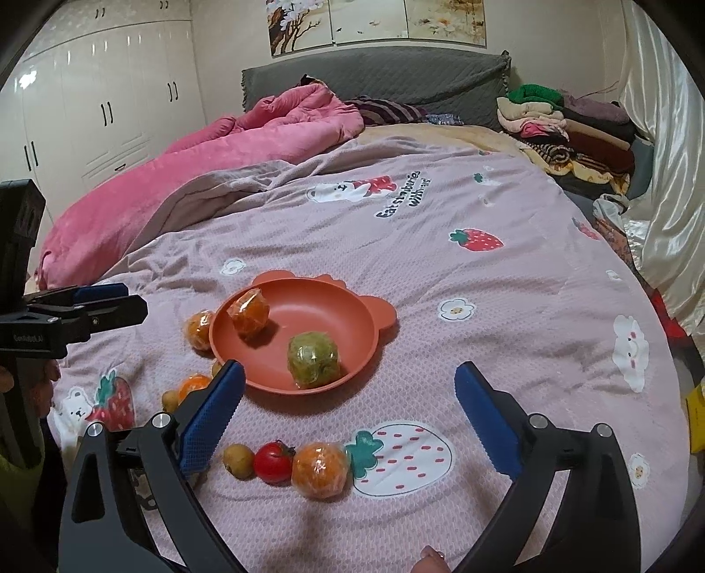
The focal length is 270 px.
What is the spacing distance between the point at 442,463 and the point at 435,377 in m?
0.07

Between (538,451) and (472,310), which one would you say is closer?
(538,451)

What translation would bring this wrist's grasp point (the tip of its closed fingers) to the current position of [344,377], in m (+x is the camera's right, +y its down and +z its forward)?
(-0.004, 0.025, 0.055)

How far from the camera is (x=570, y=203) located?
0.43 metres

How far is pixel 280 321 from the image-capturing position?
26.0 centimetres

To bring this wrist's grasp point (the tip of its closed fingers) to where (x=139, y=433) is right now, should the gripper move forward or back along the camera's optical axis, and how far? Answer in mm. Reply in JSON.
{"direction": "back", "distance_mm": 75}

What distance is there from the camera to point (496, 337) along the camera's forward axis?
8.16 inches

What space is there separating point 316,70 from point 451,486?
2.31m

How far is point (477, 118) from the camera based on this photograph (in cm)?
144.2

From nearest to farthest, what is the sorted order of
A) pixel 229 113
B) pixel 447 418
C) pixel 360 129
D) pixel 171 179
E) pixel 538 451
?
1. pixel 538 451
2. pixel 447 418
3. pixel 171 179
4. pixel 360 129
5. pixel 229 113

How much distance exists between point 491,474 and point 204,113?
10.616ft

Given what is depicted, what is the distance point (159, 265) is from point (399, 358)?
1.227 feet

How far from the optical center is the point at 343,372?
0.20m

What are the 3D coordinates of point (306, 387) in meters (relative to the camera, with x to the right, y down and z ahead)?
(-0.030, 0.068, 0.180)

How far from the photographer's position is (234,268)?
32.7 centimetres

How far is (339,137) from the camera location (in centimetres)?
90.7

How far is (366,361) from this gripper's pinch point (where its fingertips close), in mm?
69

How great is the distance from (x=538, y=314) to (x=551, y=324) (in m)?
0.02

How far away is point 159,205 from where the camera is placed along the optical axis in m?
0.40

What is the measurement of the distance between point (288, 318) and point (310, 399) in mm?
95

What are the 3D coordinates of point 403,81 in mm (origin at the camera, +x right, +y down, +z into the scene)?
(386, -1480, 1464)

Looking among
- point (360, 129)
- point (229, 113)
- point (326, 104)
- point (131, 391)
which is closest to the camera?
point (131, 391)

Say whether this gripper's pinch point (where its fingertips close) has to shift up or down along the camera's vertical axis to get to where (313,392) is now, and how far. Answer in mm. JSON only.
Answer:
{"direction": "down", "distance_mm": 34}

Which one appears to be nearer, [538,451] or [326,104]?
[538,451]

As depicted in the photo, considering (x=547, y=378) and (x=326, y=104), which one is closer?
(x=547, y=378)

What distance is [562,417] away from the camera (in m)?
0.15

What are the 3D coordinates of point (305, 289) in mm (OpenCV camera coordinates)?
(-46, -1, 279)
